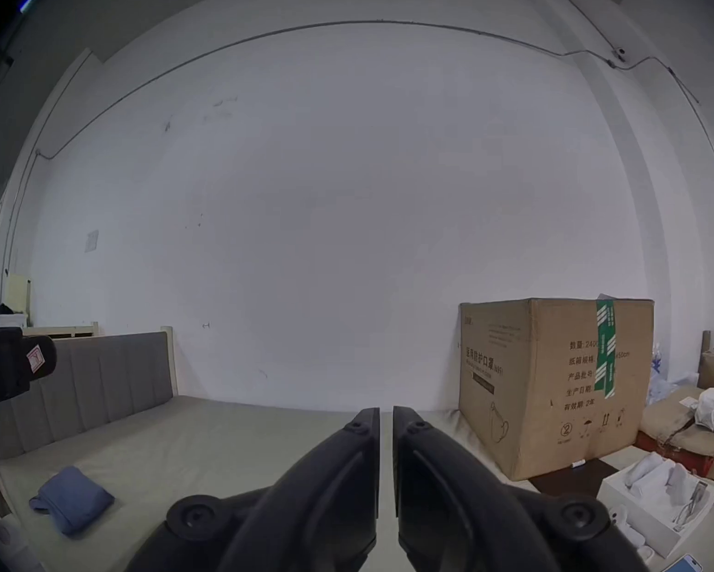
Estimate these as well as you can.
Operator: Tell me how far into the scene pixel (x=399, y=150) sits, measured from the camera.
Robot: 1224 mm
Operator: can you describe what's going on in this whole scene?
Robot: a dark two-fingered gripper is held out over a bed with a pale cover and a grey padded headboard, in a room with a tall white wall. a folded blue cloth lies on the left side, and a big cardboard box with green tape stands on the right. there's also a white open box holding white items at the lower right, and a cable runs along the top of the wall.
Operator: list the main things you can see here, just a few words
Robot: bed, blue cloth, cardboard box, white open box, gripper
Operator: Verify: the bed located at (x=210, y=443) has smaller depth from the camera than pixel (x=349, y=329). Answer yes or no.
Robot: yes
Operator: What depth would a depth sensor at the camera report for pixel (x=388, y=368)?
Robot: 1128 mm
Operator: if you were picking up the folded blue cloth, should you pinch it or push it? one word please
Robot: pinch
